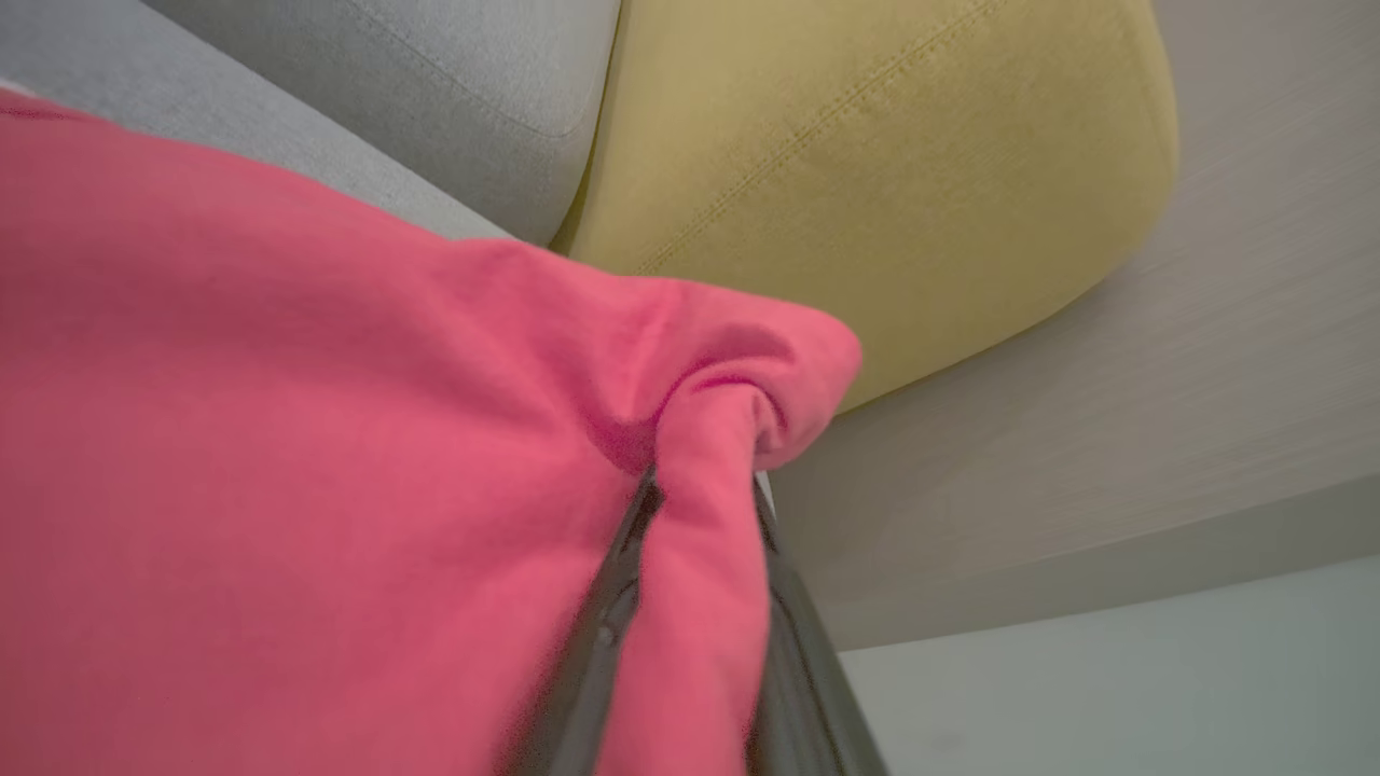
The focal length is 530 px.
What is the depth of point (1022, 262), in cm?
38.0
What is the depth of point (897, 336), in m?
0.438
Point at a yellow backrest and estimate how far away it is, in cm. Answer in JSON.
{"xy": [863, 161], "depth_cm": 32.5}
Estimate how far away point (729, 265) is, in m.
0.389
